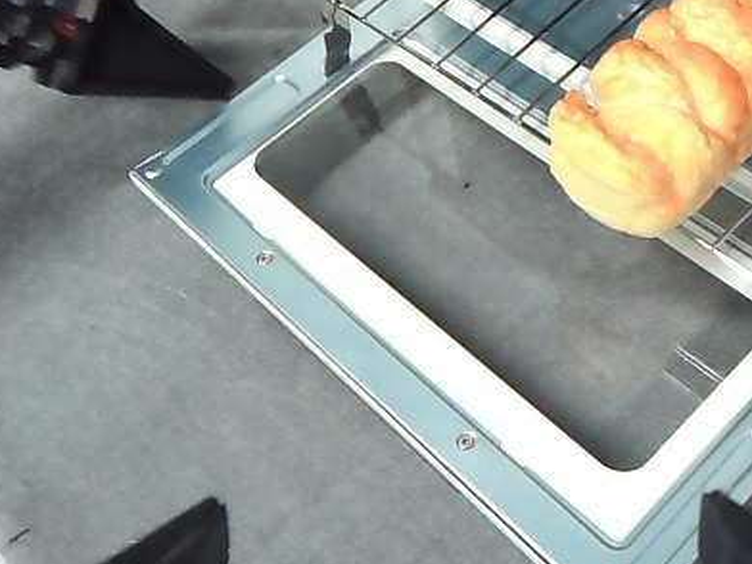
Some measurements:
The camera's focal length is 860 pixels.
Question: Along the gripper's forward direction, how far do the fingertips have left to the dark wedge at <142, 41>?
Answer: It's 33.0 centimetres.

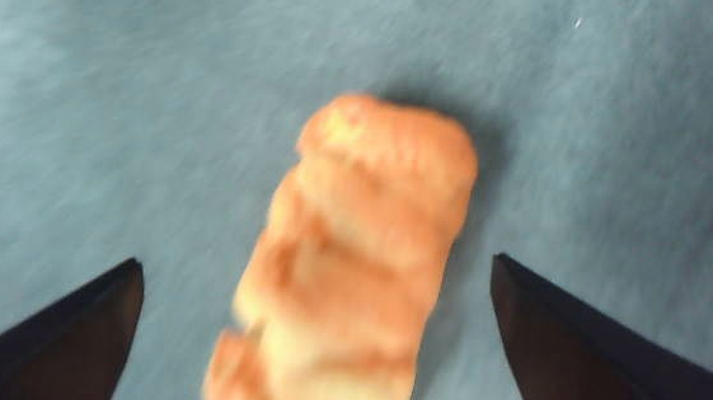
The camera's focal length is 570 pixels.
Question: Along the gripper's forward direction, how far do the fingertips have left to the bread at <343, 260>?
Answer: It's 3.3 centimetres.

